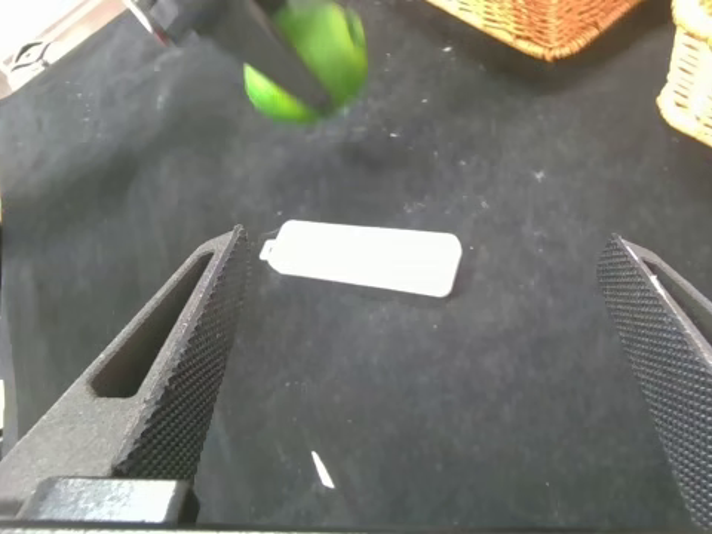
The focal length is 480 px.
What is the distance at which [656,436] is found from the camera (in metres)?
0.20

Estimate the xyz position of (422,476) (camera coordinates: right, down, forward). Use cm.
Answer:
(3.3, 10.3, 23.3)

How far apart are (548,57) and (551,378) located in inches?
9.10

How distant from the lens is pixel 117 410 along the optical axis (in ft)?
0.26

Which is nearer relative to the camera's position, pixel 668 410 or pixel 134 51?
pixel 668 410

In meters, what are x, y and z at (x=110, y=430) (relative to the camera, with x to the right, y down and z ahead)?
(-0.038, 0.025, 0.076)

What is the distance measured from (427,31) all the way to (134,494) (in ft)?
1.37

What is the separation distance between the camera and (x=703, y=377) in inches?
3.15

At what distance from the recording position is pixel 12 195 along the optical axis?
21.43 inches

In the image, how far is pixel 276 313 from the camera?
0.32 m

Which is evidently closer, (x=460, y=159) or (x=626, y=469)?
(x=626, y=469)

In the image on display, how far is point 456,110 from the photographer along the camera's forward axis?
346 mm

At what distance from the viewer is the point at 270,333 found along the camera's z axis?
12.37 inches

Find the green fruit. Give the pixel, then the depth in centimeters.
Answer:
(310, 60), 28.1 centimeters

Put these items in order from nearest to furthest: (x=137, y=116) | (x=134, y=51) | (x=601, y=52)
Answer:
(x=601, y=52), (x=137, y=116), (x=134, y=51)

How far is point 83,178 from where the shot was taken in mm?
499

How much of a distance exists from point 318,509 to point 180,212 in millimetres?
267

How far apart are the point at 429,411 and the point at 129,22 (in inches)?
25.51
